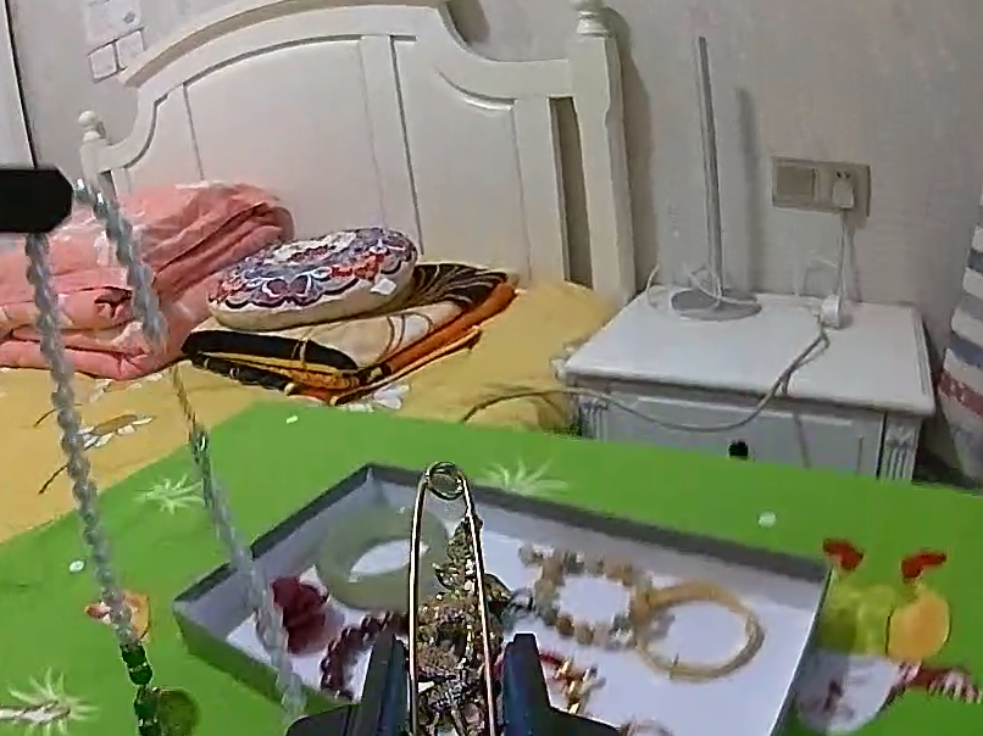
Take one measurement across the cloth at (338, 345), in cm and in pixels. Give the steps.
True size: about 51.8 cm
Edge pixels: (231, 377), (513, 294)
Size in pixels = sqrt((513 - 231)^2 + (377 - 294)^2) = 294 px
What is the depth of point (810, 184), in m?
1.12
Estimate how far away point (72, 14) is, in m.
1.74
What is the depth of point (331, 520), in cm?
46.3
